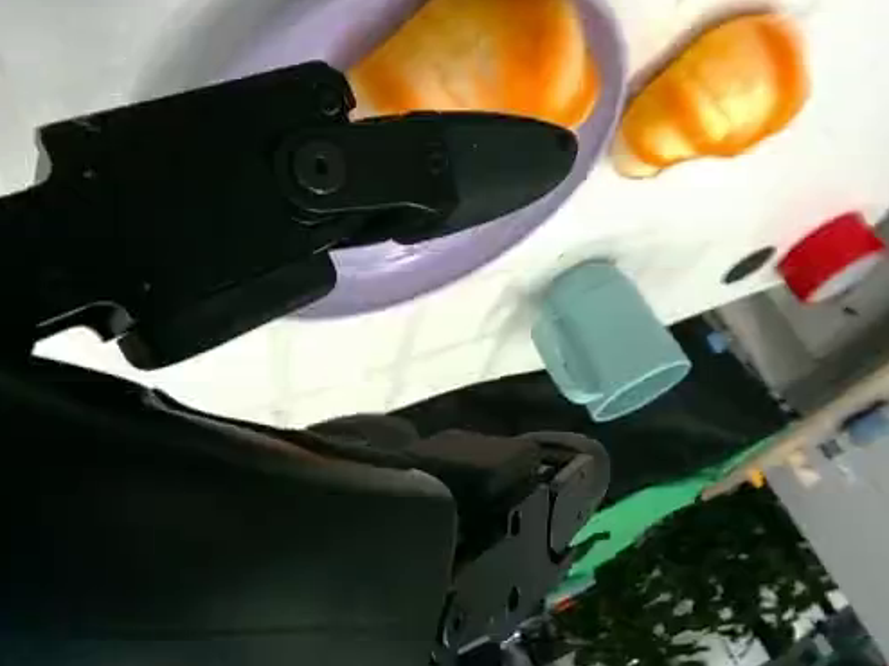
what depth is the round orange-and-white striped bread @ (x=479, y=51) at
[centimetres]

24.8 centimetres

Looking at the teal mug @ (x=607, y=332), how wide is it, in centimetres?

9.3 centimetres

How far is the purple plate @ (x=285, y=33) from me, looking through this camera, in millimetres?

214 millimetres

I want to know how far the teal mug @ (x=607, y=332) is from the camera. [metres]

0.509 metres

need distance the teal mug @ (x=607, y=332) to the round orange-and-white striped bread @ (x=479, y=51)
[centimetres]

29.5 centimetres

